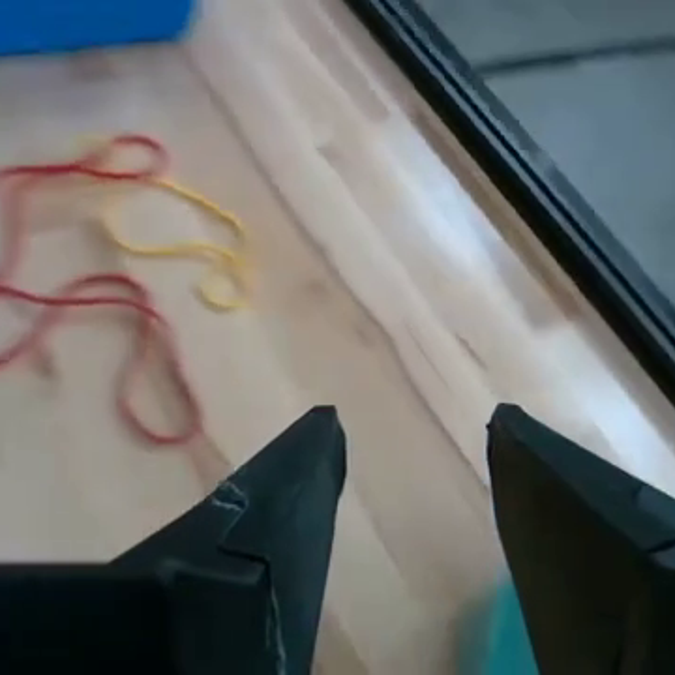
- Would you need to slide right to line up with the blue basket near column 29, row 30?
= nope
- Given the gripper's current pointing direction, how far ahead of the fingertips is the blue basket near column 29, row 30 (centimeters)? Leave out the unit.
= 27.2
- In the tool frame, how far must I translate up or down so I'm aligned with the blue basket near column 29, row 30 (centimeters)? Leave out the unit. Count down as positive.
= -9.4
